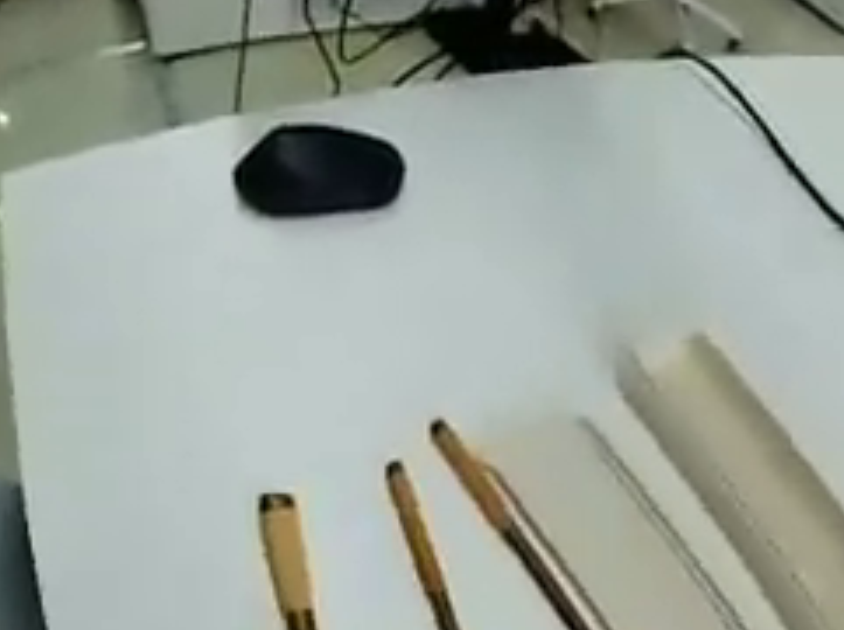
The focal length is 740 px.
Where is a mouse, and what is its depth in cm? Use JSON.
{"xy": [320, 173], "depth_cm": 42.0}
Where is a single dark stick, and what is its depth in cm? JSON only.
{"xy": [429, 572], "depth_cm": 29.5}
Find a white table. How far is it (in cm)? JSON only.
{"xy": [218, 309], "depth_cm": 38.3}
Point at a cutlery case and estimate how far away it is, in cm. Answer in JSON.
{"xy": [681, 624], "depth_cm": 27.9}
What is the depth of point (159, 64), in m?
1.965
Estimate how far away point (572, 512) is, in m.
0.312
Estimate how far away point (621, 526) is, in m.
0.307
